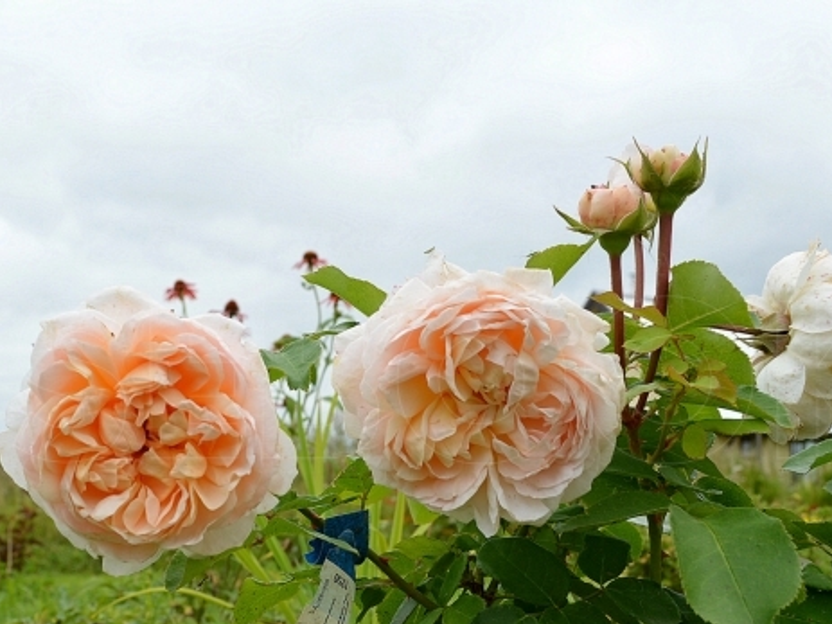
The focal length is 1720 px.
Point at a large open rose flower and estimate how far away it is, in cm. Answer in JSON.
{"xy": [146, 432], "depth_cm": 62.0}
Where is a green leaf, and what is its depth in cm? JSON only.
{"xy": [737, 569], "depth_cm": 59.2}
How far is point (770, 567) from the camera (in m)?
0.589
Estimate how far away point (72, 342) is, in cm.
61.9
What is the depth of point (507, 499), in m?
0.612
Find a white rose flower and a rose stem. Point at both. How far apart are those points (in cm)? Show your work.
White rose flower: pixel (820, 337), depth ~ 68.6 cm
Rose stem: pixel (658, 297), depth ~ 67.6 cm
Difference in the image plane ~ 6.8 cm
Depth difference = 68.6 - 67.6 = 1.0 cm
Total distance = sqrt(difference in the image plane**2 + depth difference**2) = sqrt(6.8**2 + 1.0**2) = 6.9 cm
